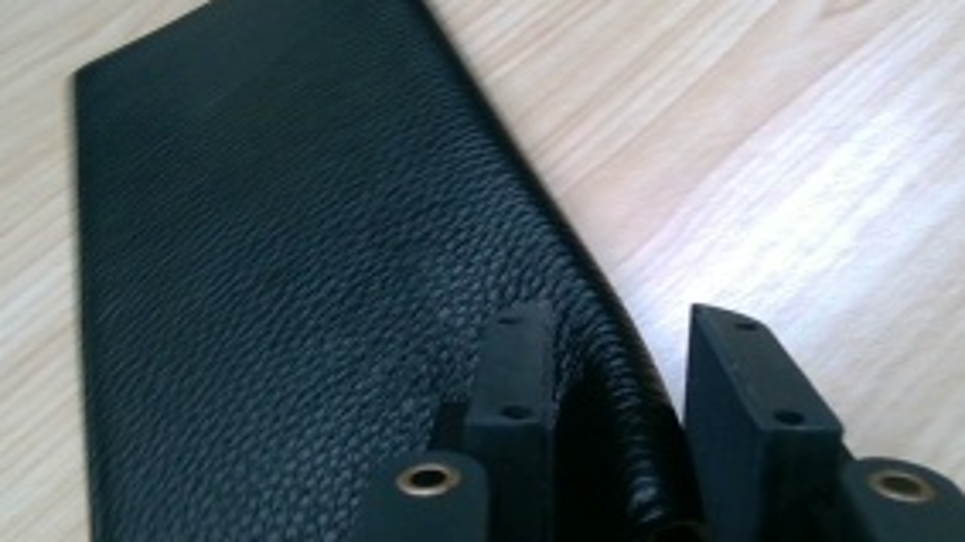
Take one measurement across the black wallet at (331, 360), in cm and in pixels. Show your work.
Physical size ~ 9.5 cm
Opposite edges: (91, 491), (570, 231)
Apparent size = sqrt((570 - 91)**2 + (491 - 231)**2) = 545 px
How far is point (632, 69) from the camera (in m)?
0.17
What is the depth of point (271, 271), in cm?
14.8
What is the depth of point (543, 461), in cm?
7.3
